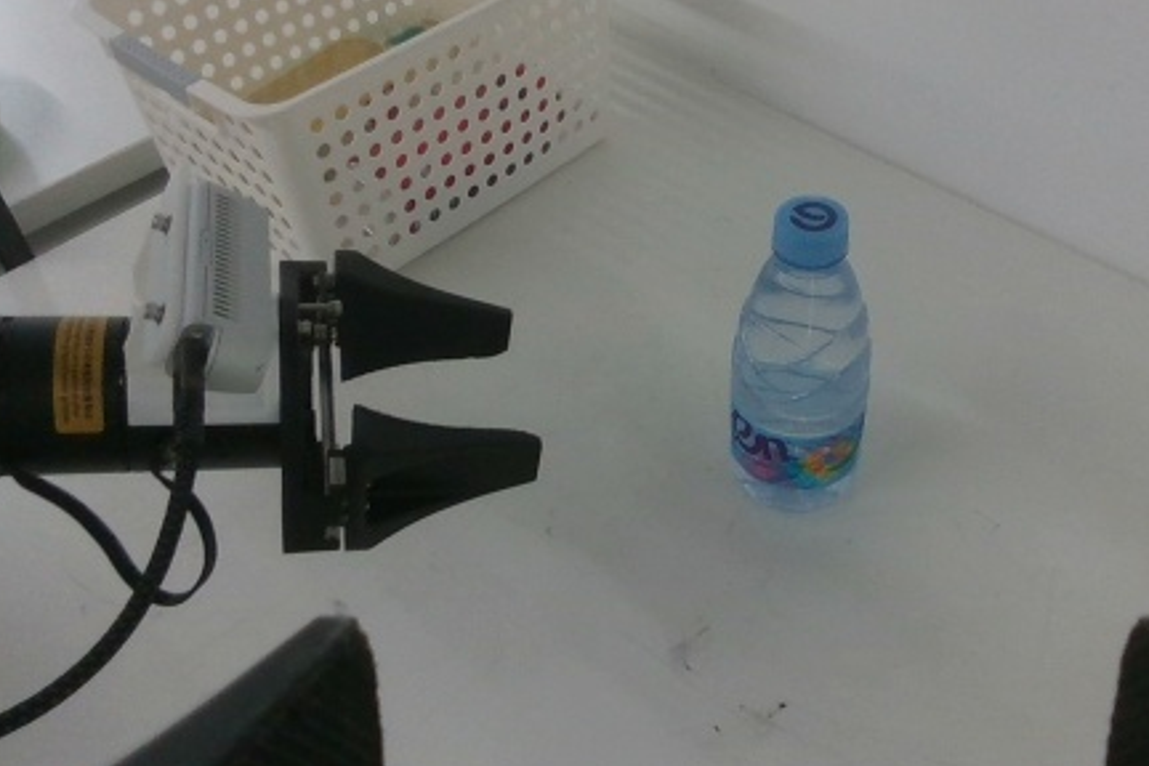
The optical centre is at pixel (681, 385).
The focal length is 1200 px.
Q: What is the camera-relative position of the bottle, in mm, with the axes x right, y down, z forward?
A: (52, -18, 517)
